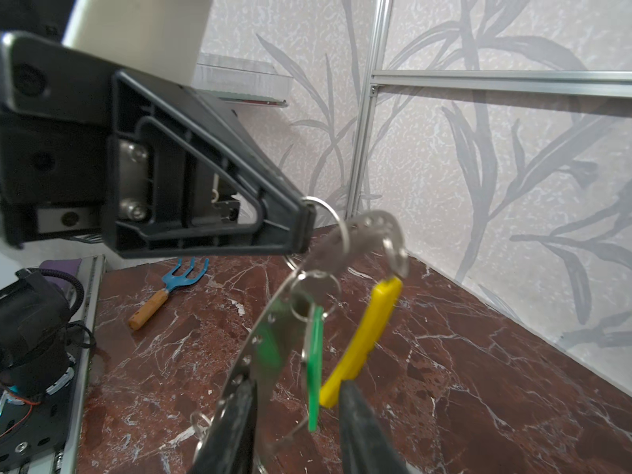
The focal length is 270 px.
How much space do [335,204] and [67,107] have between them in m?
0.855

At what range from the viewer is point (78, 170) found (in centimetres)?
9.1

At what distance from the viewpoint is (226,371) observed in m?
0.387

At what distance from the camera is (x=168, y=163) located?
3.87 inches

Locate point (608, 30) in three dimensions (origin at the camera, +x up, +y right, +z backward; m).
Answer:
(0.283, 0.424, -0.431)

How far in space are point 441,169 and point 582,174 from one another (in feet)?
0.800

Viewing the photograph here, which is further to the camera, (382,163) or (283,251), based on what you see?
(382,163)

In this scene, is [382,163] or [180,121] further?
[382,163]

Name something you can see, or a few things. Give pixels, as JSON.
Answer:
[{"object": "green key", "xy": [315, 360]}, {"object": "small split ring", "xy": [329, 213]}, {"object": "yellow sleeve", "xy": [365, 332]}]

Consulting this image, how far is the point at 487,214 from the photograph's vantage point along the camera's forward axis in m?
0.606

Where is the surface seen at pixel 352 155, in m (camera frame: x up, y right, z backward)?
(0.245, 0.112, -0.874)

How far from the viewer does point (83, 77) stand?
80 mm

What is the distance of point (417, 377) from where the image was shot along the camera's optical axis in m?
0.419

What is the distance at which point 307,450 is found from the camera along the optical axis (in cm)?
31.6

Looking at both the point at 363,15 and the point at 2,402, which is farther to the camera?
the point at 363,15

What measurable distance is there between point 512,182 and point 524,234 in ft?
0.320

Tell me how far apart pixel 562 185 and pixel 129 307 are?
79.9cm

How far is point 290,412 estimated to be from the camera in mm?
349
